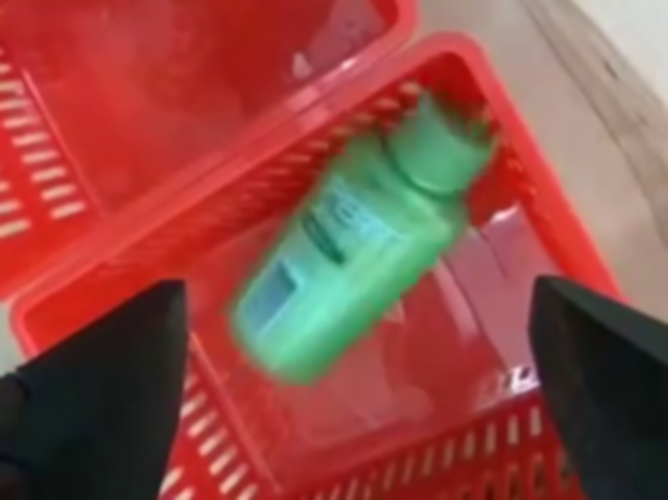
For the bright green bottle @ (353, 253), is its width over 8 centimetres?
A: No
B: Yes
A: No
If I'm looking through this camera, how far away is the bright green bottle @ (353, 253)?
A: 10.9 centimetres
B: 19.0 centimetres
B: 19.0 centimetres
